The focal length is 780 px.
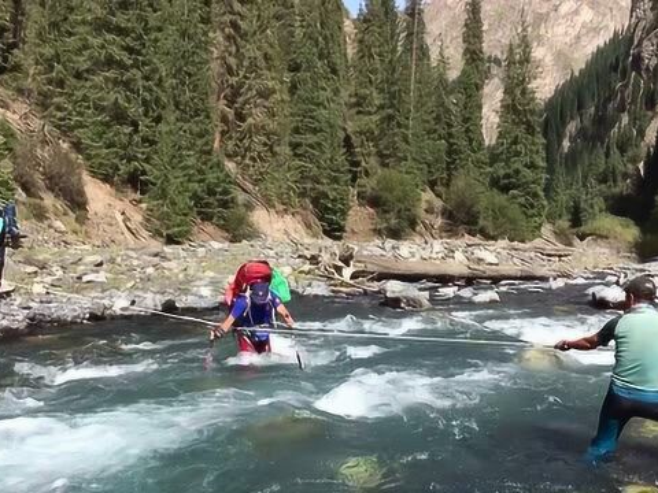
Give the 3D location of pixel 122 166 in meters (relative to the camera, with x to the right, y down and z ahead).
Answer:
(-8.51, -3.31, 32.19)

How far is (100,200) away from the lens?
30.5 m

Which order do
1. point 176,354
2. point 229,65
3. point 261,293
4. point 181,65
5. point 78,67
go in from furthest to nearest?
1. point 229,65
2. point 181,65
3. point 78,67
4. point 176,354
5. point 261,293

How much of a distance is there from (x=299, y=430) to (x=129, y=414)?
236 cm

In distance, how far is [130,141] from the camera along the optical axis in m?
32.9

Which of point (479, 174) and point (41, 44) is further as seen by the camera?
point (479, 174)

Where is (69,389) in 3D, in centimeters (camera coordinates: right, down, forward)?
(-387, 214, 1164)

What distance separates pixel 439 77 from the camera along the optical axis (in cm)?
7137

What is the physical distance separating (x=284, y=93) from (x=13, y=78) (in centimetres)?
2070

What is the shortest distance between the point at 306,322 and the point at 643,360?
1139 centimetres

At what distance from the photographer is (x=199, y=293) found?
20.9 m

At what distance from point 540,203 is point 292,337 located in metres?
50.8

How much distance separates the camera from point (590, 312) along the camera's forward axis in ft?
69.6

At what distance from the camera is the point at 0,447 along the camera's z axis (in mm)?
8823

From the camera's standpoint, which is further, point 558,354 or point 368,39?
point 368,39

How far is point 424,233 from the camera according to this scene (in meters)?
54.7

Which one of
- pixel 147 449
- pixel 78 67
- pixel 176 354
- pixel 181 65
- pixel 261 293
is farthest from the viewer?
pixel 181 65

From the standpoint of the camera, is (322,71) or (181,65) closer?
(181,65)

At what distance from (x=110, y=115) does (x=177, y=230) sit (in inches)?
225

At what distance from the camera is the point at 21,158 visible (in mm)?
26967

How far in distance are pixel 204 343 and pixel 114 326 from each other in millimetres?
2596

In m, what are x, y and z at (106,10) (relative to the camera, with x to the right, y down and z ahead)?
(-9.31, -9.88, 32.60)

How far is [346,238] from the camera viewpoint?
49.4m
